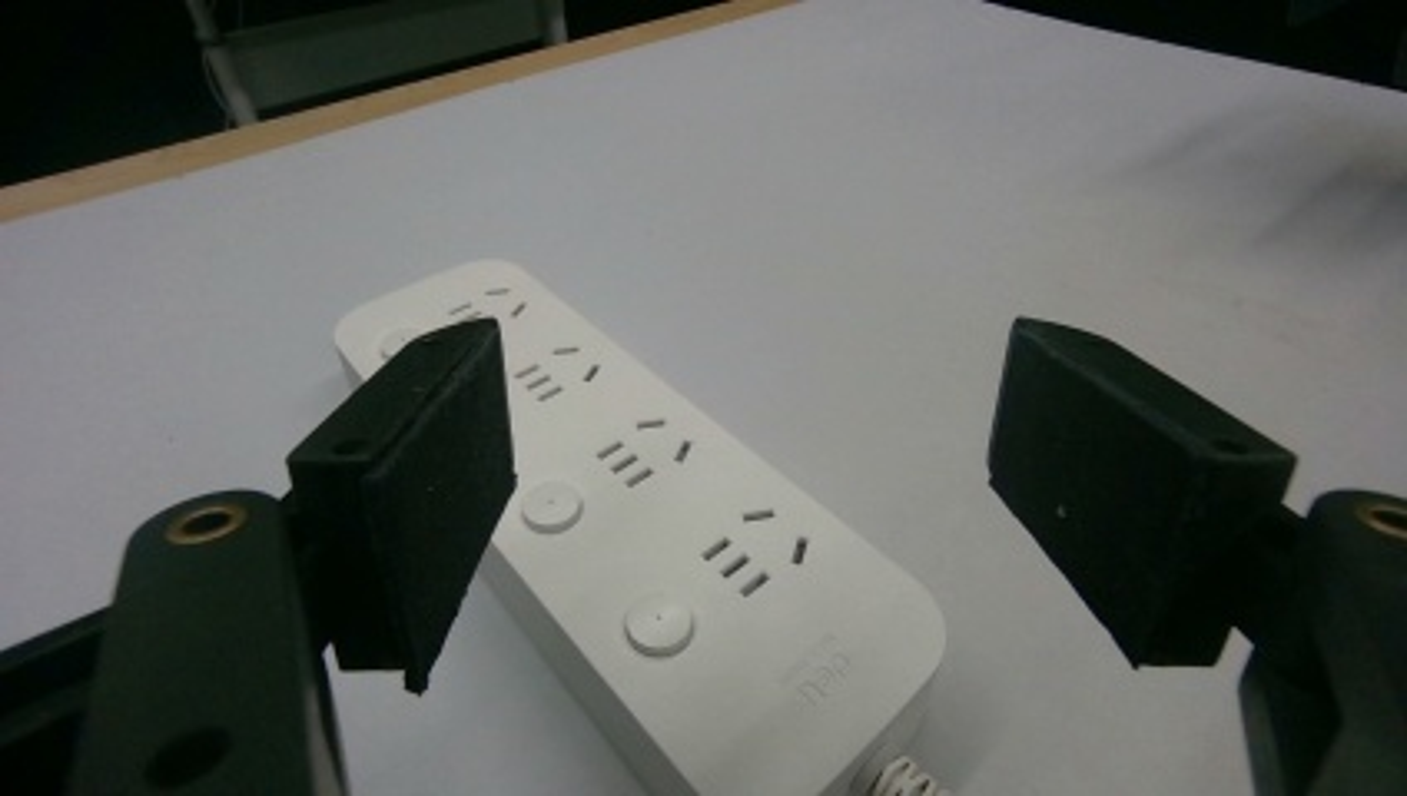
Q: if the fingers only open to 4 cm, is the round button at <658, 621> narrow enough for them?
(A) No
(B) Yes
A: B
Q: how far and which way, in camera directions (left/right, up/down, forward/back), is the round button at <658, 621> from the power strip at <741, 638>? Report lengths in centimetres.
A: Left: 1.8 cm; up: 0.3 cm; forward: 0.2 cm.
